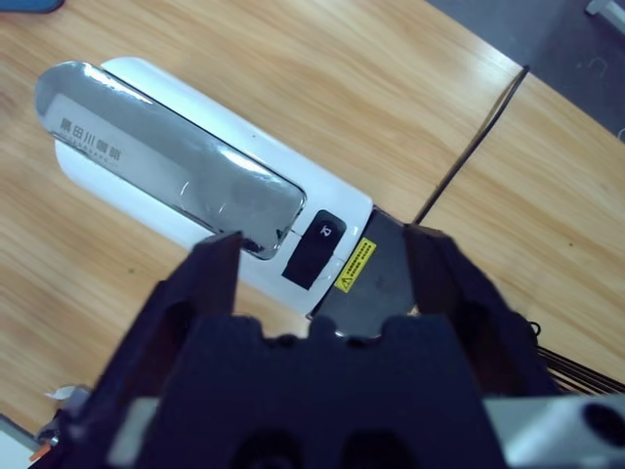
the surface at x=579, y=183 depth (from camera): 41.0 centimeters
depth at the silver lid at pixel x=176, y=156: 17.1 centimeters
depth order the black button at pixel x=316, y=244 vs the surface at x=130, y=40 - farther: the surface at x=130, y=40
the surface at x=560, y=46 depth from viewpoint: 120.5 centimeters
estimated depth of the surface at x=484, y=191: 40.5 centimeters
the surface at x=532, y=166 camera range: 40.7 centimeters
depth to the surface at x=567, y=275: 41.4 centimeters
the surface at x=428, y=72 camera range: 39.8 centimeters
